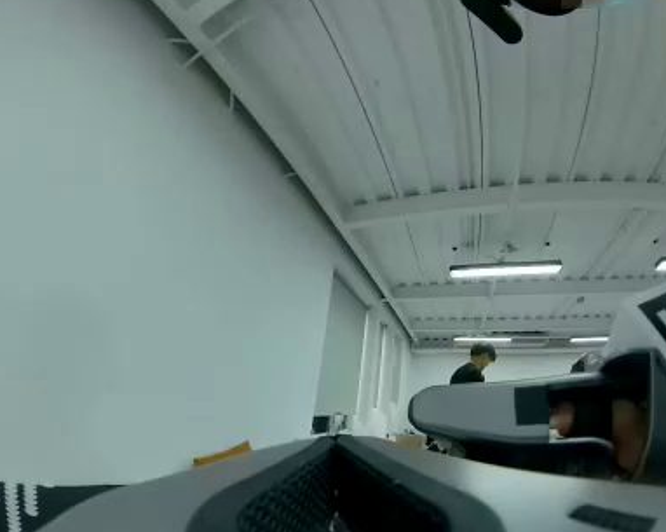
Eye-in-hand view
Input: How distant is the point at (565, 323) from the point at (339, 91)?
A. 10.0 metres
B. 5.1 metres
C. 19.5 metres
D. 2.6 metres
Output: B
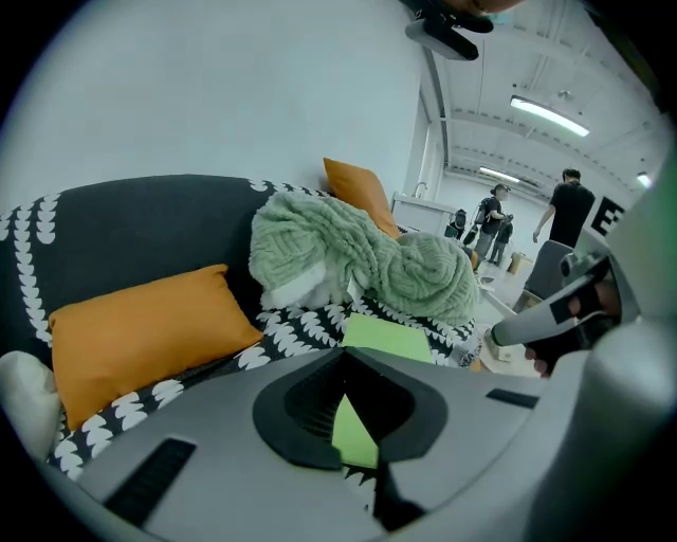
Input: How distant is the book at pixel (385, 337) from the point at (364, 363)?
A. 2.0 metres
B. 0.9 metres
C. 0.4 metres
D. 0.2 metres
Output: D
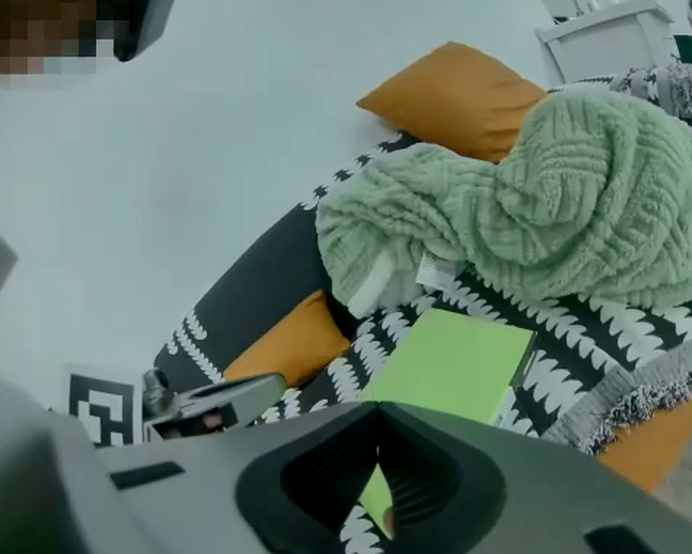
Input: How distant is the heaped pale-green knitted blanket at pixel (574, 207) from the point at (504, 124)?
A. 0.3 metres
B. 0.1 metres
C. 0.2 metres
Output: A
